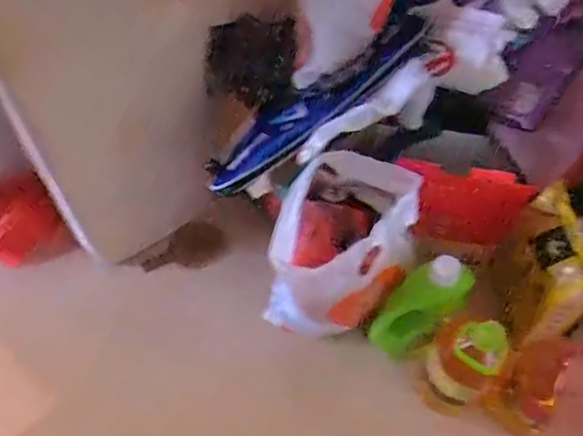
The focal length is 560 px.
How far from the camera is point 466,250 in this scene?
4.413 feet

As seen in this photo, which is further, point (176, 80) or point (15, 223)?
point (15, 223)

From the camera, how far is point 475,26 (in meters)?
1.35

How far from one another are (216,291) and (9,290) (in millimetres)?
617

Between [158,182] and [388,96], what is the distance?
2.051 feet

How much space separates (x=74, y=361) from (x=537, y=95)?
1.53 metres

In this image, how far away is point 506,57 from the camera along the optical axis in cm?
135.1

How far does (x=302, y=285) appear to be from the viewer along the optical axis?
119.5 cm

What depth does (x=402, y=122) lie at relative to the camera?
4.359 feet

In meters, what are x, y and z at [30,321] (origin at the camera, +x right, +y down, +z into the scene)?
(-0.803, 0.320, 1.694)

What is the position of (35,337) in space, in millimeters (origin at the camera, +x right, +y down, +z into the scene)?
(-808, 379, 1743)

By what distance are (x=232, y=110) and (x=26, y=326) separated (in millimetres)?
995

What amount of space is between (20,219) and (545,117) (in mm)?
1377

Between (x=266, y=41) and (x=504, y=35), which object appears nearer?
(x=266, y=41)

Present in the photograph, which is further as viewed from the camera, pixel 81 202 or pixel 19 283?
pixel 19 283

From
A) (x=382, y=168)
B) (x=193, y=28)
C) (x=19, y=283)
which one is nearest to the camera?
(x=193, y=28)

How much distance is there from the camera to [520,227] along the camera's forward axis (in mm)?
1302

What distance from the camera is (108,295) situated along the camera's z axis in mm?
1657

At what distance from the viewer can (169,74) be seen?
4.091 feet

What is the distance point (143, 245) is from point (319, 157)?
616mm

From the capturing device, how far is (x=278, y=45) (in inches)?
47.92

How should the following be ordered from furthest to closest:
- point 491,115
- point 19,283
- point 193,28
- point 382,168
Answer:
point 19,283 > point 491,115 > point 382,168 > point 193,28

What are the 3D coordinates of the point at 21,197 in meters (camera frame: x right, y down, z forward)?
(-0.691, -0.054, 1.403)
